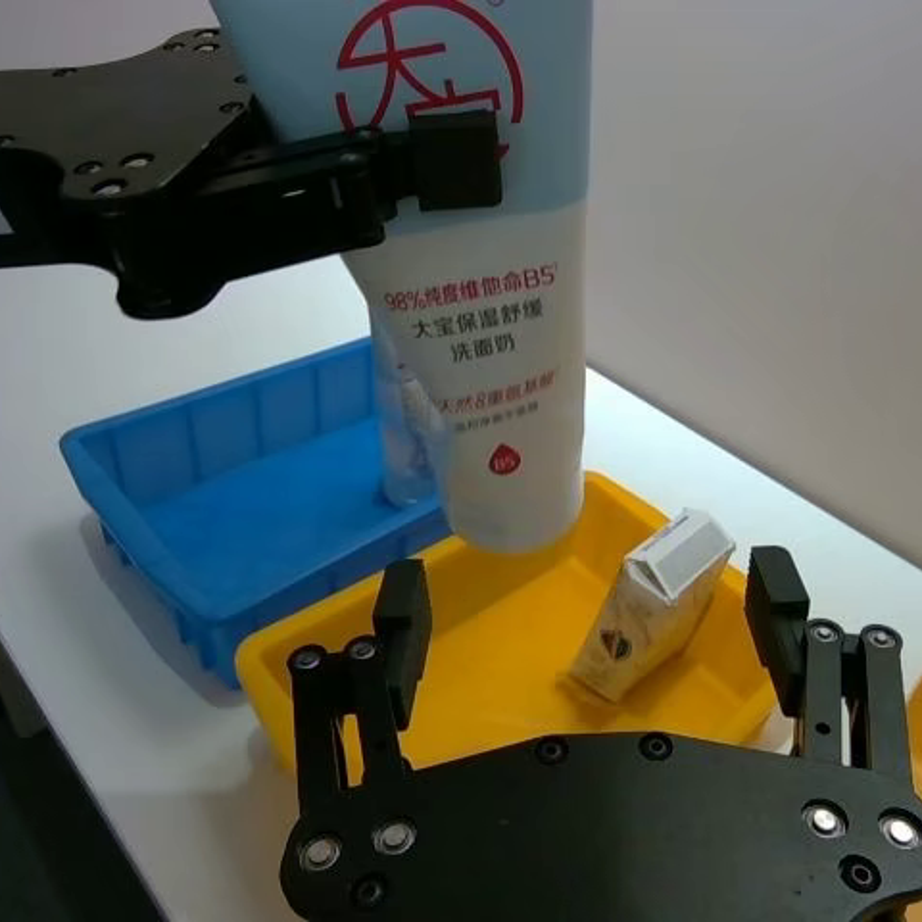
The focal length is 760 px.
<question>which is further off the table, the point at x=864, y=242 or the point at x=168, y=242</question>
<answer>It's the point at x=168, y=242.</answer>
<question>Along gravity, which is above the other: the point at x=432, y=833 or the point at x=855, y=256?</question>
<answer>The point at x=432, y=833 is higher.</answer>
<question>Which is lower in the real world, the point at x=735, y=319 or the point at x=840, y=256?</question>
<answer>The point at x=735, y=319 is lower.</answer>
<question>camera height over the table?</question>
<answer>The camera is at 37.0cm.</answer>
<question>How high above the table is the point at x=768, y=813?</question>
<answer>It's 28.2cm up.</answer>
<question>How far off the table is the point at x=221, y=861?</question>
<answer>It's 0.0cm up.</answer>
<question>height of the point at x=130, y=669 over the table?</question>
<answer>It's 0.0cm up.</answer>
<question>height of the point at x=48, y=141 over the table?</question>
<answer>It's 31.9cm up.</answer>
